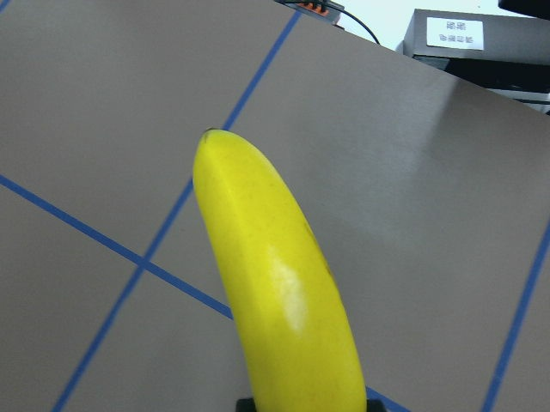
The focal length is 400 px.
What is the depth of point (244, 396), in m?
0.43
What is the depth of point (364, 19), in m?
0.67
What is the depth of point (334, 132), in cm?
50.5
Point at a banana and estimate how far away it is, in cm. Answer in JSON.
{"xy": [289, 313], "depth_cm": 13.8}
